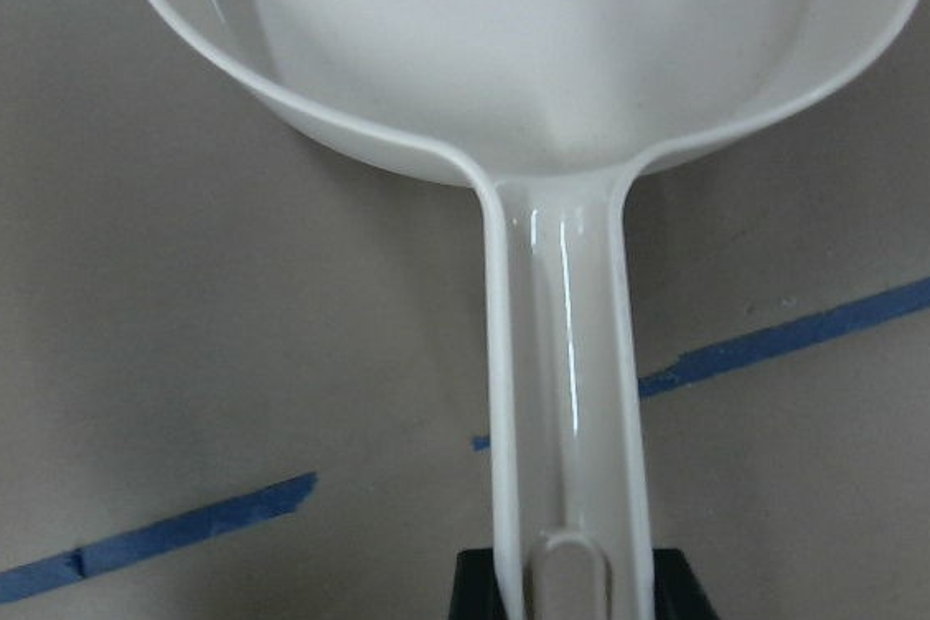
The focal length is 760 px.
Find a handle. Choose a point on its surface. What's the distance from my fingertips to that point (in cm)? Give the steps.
Where the fingertips would meet: at (569, 600), depth ≈ 16.0 cm
Handle: at (574, 546), depth ≈ 15.2 cm
Ahead = object depth − fingertip depth = 15.2 − 16.0 = -0.8 cm
Right of the fingertips ≈ 0.0 cm
Down from the fingertips ≈ -1.4 cm
Straight-line distance = √(ahead² + right² + down²) = √((-0.8)² + 0.0² + (-1.4)²) = 1.6 cm
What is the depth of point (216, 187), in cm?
24.6
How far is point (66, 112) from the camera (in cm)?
24.2
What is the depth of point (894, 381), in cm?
26.6
